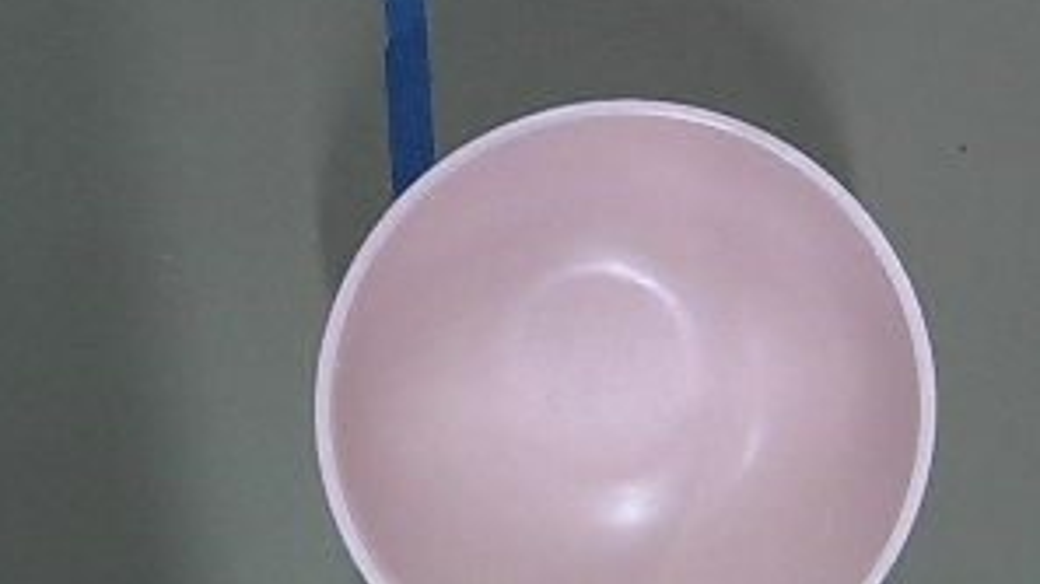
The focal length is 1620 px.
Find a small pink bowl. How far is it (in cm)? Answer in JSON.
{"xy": [628, 386], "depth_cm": 35.6}
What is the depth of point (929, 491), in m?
0.39
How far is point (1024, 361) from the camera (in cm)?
38.4
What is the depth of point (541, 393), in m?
0.35
